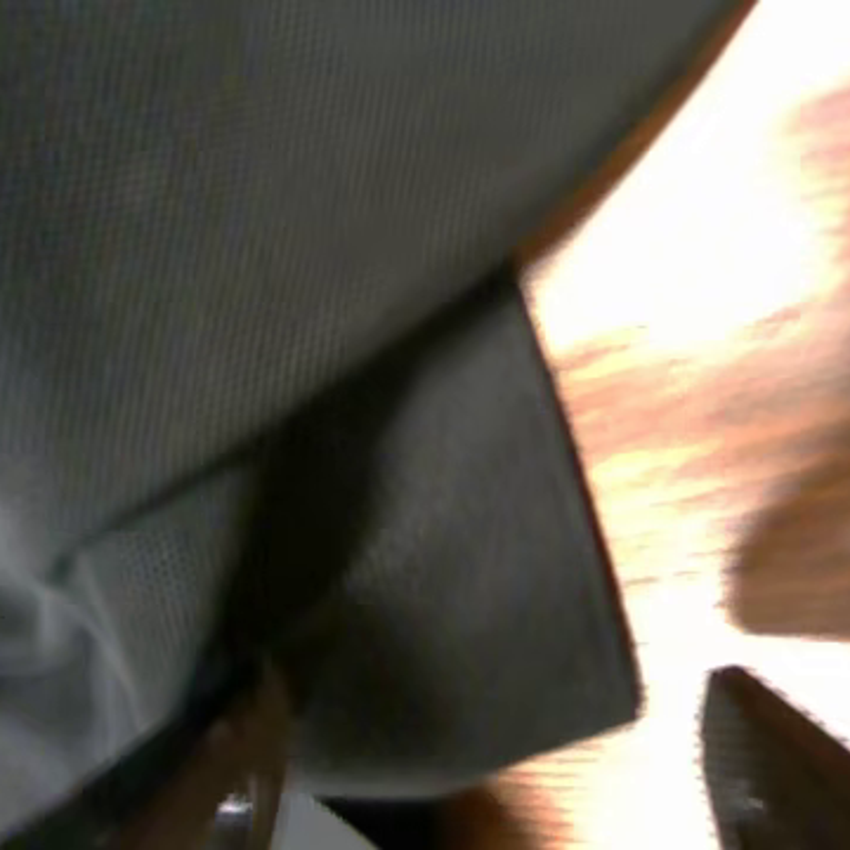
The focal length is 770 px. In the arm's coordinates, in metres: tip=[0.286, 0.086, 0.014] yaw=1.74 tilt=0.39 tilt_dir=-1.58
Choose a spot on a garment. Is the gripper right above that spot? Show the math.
Garment: at (154, 414)
Where the gripper would land: (546, 607)
Offset right in the picture ≈ -0.047 m
Offset up in the picture ≈ 0.031 m
Picture right, in the arm's axes = (cos(yaw), sin(yaw)) = (cos(1.74), sin(1.74)) = (-0.168, 0.986)
Picture up, in the arm's axes = (-sin(yaw), cos(yaw)) = (-0.986, -0.168)
Move = offset right * picture right + offset up * picture up = -0.047 * (-0.168, 0.986) + 0.031 * (-0.986, -0.168) = (-0.023, -0.052) m
New position = tip + move = (0.286, 0.086) + (-0.023, -0.052) = (0.263, 0.034) m
Length of the move = sqrt((-0.023)^2 + (-0.052)^2) = 0.057 m
Lined up (within 0.02 m)? 0.057 >= 0.02, so no
